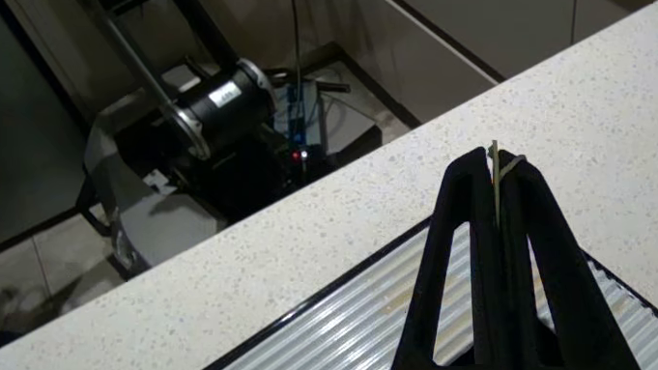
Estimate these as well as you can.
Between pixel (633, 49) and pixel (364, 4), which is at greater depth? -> pixel (364, 4)
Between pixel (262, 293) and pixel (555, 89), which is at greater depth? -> pixel (555, 89)
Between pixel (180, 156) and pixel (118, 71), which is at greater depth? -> pixel (118, 71)
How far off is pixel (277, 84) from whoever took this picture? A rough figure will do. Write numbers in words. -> one hundred fifty-five centimetres
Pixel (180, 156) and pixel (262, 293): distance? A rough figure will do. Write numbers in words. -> one hundred twelve centimetres
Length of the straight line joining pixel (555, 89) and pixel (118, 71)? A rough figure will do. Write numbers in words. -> one hundred forty-six centimetres
